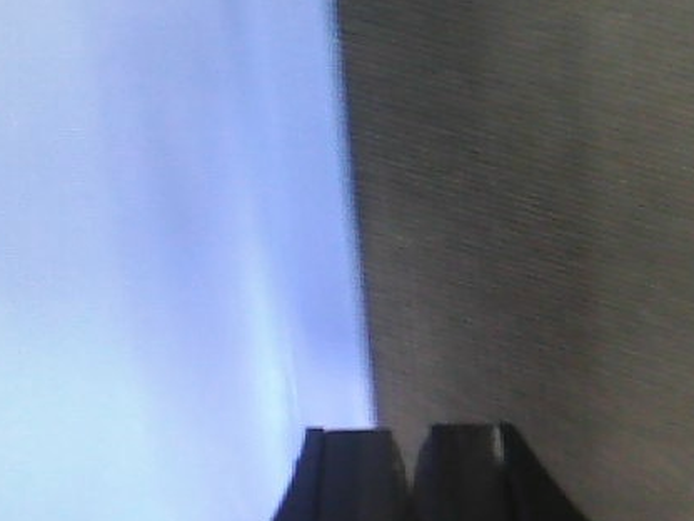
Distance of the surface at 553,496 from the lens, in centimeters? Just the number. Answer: 9.4
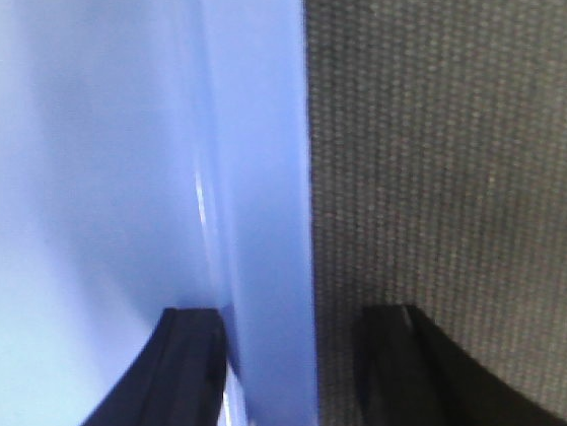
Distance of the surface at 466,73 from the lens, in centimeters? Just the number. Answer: 10.3
